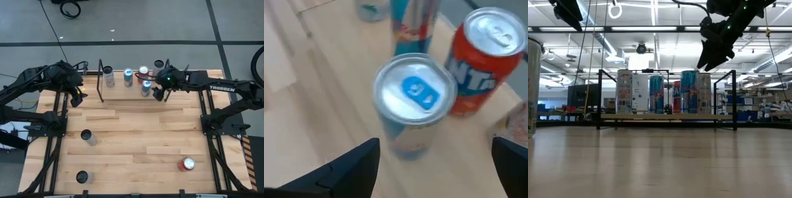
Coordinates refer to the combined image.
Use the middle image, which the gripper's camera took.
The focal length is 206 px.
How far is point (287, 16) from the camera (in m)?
0.38
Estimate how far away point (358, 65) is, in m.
0.30
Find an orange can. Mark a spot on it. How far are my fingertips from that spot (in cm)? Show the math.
Where the fingertips would meet: at (439, 144), depth ≈ 10.9 cm
Orange can: at (487, 58), depth ≈ 16.7 cm
Ahead = object depth - fingertip depth = 16.7 - 10.9 = 5.8 cm
Right of the fingertips ≈ 4.5 cm
Down from the fingertips ≈ -6.0 cm
Distance = √(ahead² + right² + down²) = √(5.8² + 4.5² + (-6.0)²) = 9.5 cm
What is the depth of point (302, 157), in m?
0.28
